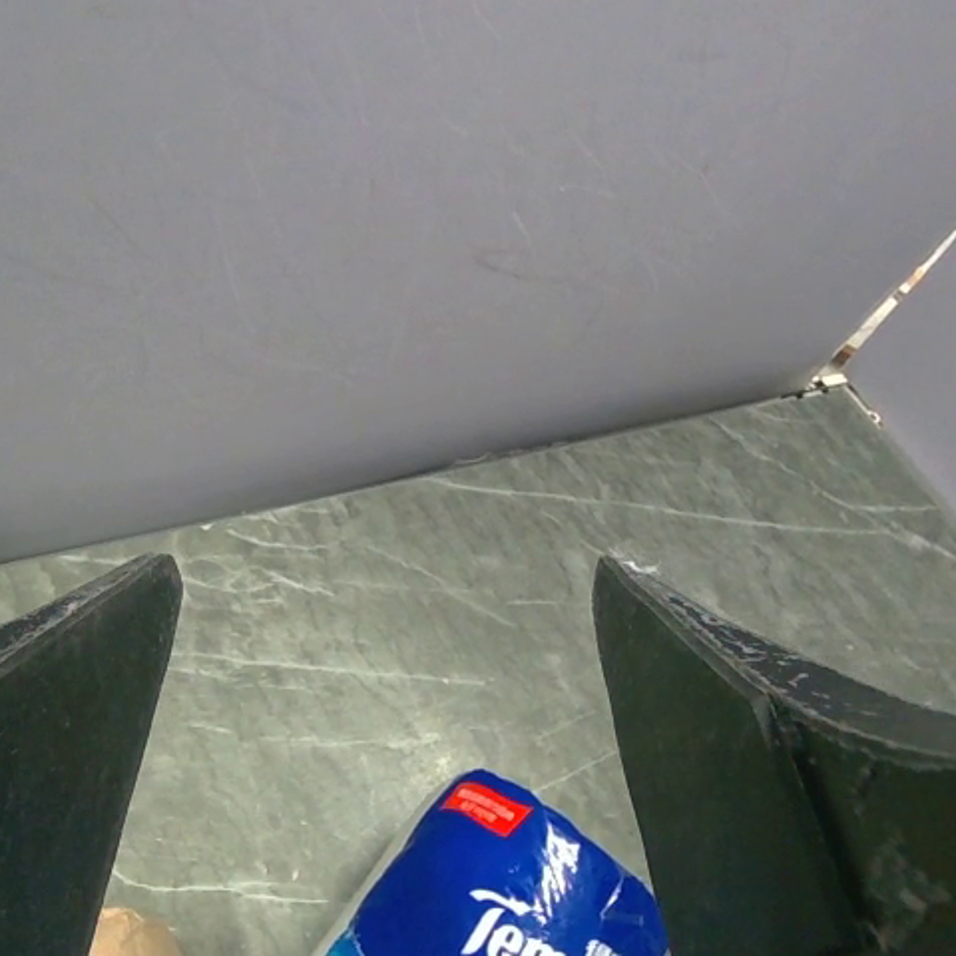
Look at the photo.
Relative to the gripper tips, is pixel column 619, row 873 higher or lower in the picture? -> lower
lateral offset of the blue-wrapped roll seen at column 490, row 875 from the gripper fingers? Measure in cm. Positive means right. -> 2.6
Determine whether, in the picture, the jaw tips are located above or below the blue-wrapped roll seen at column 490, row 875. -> above
